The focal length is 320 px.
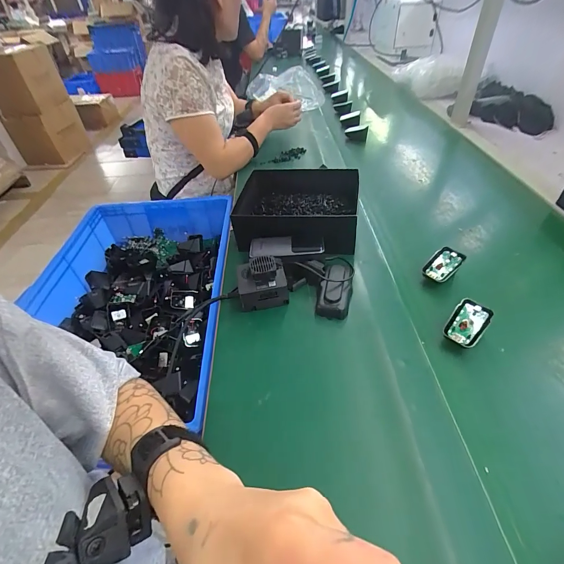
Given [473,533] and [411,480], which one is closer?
[473,533]

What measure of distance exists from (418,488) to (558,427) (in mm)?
186

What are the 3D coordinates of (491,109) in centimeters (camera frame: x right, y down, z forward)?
(74.7, -61.6, 113.8)

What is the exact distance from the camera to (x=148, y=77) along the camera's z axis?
2.625ft

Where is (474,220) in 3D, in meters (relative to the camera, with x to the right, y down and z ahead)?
(0.747, -0.239, 1.233)

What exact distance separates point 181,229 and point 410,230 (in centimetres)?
78.7

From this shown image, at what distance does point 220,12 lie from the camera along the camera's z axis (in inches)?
32.95

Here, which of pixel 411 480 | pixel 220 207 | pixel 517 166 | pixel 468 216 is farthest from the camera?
pixel 468 216

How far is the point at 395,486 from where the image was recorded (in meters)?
0.34

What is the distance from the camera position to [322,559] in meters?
0.13

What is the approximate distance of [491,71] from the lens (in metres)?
1.11

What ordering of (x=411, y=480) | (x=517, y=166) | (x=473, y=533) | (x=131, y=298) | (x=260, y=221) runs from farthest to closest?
(x=517, y=166)
(x=131, y=298)
(x=260, y=221)
(x=411, y=480)
(x=473, y=533)

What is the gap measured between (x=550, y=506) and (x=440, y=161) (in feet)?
3.61

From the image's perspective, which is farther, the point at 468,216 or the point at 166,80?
the point at 468,216

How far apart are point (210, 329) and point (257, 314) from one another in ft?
0.31

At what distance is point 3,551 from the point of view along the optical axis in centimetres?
16.2

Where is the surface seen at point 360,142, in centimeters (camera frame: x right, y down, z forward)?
(25.9, -46.1, 105.0)

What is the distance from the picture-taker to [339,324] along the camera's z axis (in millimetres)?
486

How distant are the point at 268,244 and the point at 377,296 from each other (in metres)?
0.21

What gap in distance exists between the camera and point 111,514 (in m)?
0.21

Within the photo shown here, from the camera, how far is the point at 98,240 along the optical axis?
85.9 cm

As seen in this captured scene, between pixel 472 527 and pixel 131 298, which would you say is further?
pixel 131 298

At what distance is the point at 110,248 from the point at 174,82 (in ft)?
1.51
